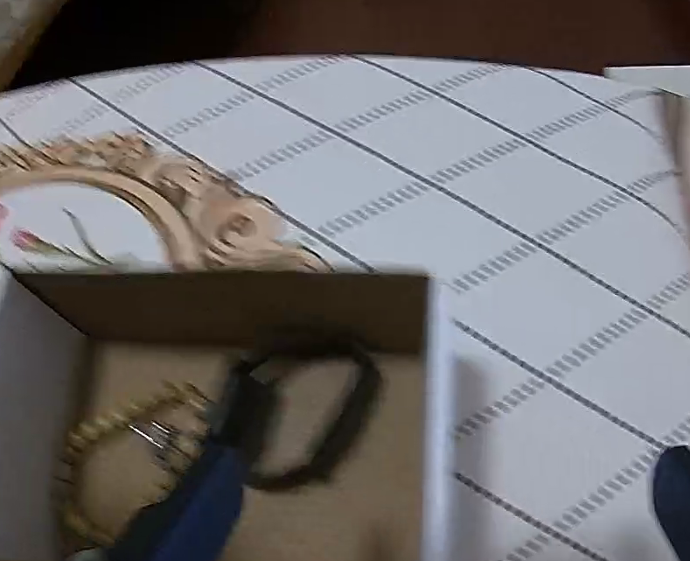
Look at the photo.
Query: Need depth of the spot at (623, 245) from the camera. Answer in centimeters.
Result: 24.5 cm.
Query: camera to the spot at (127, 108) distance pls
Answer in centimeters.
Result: 32.3 cm.
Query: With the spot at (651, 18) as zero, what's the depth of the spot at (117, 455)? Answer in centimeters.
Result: -76.3 cm.
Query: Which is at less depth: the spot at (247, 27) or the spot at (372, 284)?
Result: The spot at (372, 284).
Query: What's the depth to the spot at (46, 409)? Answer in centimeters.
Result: 21.5 cm.
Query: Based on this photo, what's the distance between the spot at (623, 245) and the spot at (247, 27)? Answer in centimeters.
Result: 101.0 cm.
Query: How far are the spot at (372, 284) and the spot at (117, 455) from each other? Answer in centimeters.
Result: 14.4 cm.
